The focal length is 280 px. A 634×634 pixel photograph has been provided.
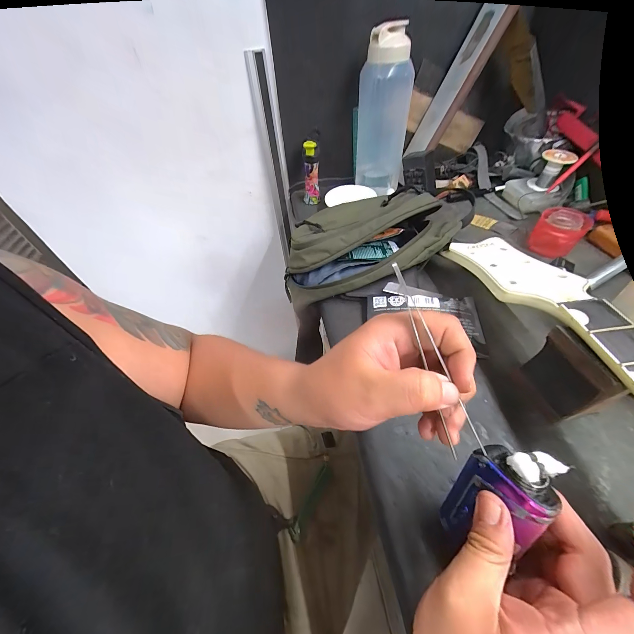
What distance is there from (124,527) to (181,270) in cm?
70.5

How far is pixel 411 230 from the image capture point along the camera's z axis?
18.15 inches

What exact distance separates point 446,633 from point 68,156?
0.890 m

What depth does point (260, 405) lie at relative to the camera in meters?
0.257

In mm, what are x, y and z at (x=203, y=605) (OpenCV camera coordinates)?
(-88, 223, 213)

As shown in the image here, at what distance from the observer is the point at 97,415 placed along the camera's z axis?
7.38 inches

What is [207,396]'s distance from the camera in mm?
298

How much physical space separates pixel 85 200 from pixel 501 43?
880mm

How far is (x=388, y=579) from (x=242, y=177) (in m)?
0.752

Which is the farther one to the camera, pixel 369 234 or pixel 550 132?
pixel 550 132

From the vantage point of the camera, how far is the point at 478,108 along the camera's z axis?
556mm

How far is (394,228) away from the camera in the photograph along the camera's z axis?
456 millimetres

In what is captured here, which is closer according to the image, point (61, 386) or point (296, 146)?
point (61, 386)

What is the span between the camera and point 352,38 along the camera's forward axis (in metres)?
0.475

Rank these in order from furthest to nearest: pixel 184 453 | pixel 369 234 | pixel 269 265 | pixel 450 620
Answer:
1. pixel 269 265
2. pixel 369 234
3. pixel 184 453
4. pixel 450 620

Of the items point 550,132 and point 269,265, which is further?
point 269,265

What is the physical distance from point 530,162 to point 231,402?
2.361ft

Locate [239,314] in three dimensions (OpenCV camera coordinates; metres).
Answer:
(-0.247, -0.008, 0.884)

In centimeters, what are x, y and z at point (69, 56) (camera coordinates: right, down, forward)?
(-38.7, -40.7, 43.1)

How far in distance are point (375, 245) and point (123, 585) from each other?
0.448 meters

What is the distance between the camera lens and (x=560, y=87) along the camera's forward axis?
58.9cm

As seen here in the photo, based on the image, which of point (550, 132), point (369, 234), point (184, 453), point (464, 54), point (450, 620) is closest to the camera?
point (450, 620)

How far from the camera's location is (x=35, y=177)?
0.585 meters
